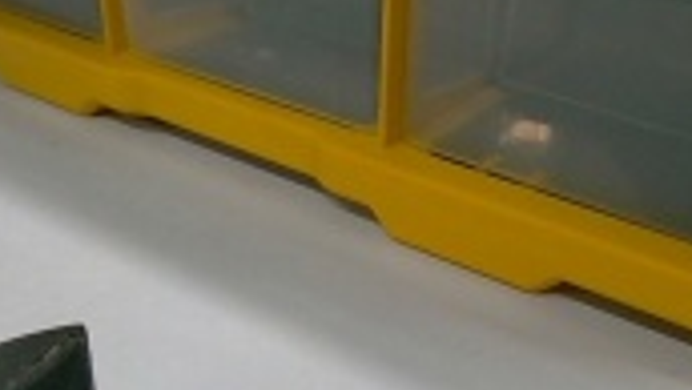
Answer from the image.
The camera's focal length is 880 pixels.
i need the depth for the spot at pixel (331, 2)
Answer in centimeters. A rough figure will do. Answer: 26 centimeters from the camera.
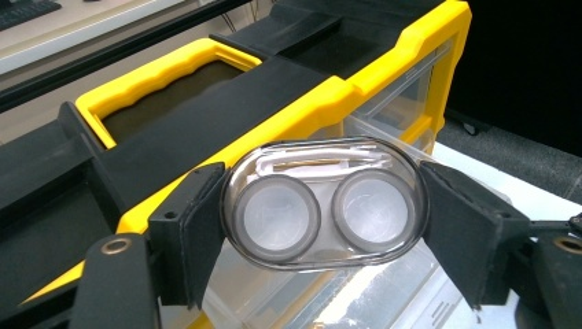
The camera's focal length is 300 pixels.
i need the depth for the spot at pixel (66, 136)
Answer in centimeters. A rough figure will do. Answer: 18 centimeters from the camera.
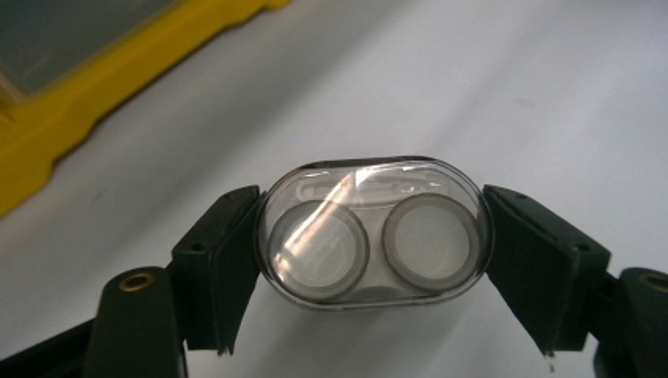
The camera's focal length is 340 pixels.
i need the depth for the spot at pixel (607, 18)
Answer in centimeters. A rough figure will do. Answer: 17 centimeters from the camera.
